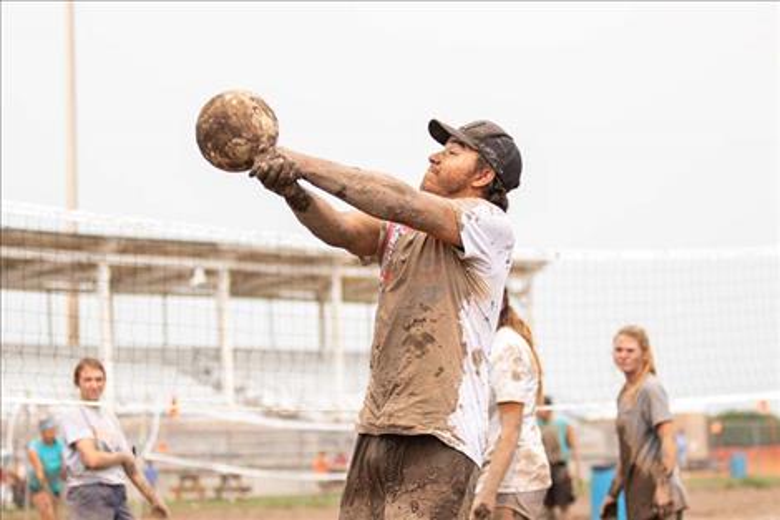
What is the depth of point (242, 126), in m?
4.898
